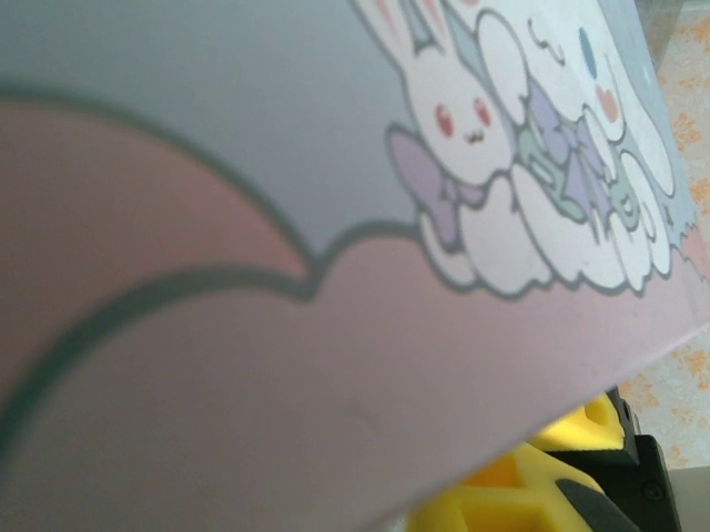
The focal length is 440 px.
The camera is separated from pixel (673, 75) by 23.6 in.
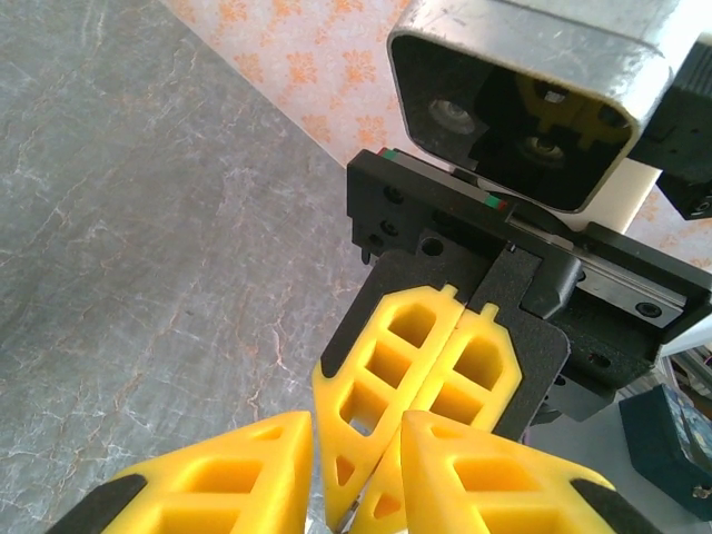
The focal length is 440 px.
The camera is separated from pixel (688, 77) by 2.4 in.
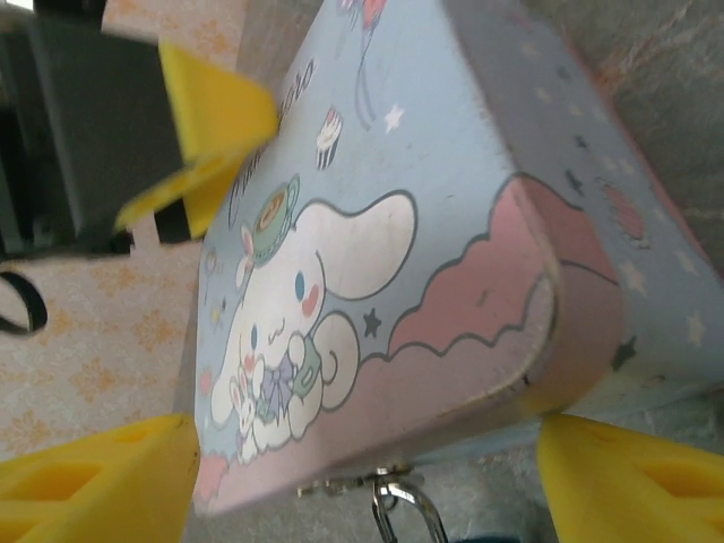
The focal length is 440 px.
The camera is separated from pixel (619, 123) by 4.9 in.
